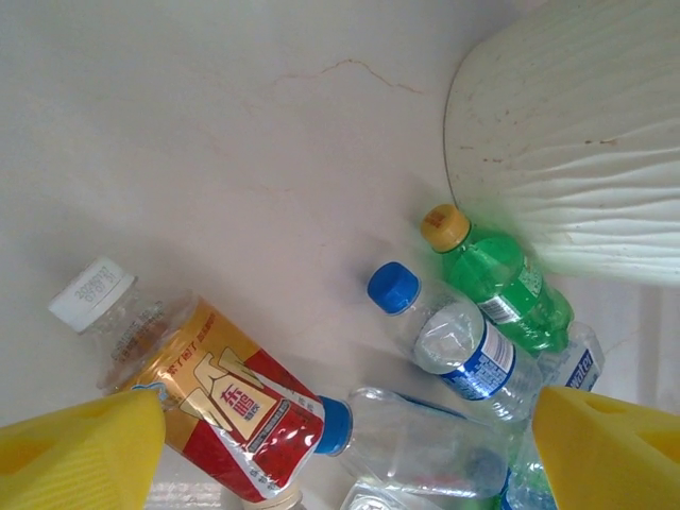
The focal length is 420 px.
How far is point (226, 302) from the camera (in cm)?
23.6
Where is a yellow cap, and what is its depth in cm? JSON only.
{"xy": [444, 227], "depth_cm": 27.8}
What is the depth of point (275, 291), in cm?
25.3
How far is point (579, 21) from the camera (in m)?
0.248
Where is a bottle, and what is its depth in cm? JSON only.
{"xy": [442, 334], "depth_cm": 26.6}
